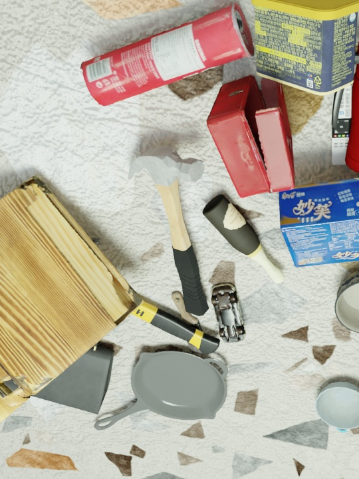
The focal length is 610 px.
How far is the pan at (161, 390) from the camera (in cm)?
124.3
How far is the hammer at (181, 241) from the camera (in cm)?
100.0
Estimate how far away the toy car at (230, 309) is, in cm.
110.1
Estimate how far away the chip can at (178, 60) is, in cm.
83.8
